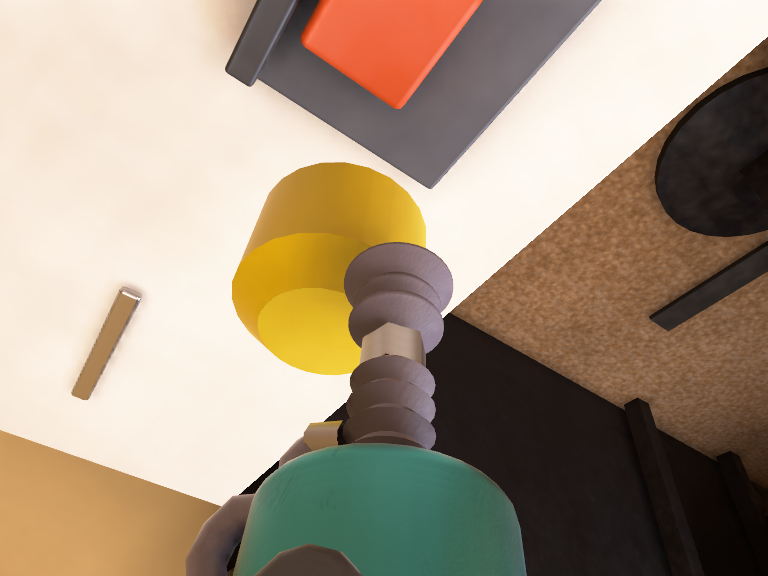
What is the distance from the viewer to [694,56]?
281 mm

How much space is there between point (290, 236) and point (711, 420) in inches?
72.89

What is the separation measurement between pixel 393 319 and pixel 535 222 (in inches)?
10.70

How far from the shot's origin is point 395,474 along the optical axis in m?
0.07

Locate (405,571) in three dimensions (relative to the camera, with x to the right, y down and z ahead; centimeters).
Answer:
(0.2, 3.0, 5.8)

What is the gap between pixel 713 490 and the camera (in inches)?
65.36

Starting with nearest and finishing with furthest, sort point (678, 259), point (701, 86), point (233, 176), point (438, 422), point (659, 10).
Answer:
point (659, 10) < point (701, 86) < point (233, 176) < point (438, 422) < point (678, 259)

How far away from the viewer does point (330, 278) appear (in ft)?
0.46

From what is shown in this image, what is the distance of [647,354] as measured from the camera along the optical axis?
4.805ft

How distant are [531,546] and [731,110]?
0.90 meters

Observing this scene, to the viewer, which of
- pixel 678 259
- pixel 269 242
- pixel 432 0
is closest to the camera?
pixel 269 242

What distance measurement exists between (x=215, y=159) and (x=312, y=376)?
22.1 centimetres

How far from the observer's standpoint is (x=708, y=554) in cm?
144.1

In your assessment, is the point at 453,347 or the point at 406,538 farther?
the point at 453,347

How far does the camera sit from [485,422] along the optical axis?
1238 mm

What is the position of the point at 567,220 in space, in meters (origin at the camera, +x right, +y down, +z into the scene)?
(0.400, -0.147, 1.192)

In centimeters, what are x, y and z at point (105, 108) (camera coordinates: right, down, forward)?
(-16.6, -10.7, 32.7)

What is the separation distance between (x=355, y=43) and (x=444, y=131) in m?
0.08

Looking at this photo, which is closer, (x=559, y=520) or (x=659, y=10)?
(x=659, y=10)

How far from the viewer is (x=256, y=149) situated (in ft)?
1.11

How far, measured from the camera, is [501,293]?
1355mm

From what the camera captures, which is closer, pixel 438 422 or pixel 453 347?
pixel 438 422

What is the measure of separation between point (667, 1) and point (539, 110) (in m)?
0.08
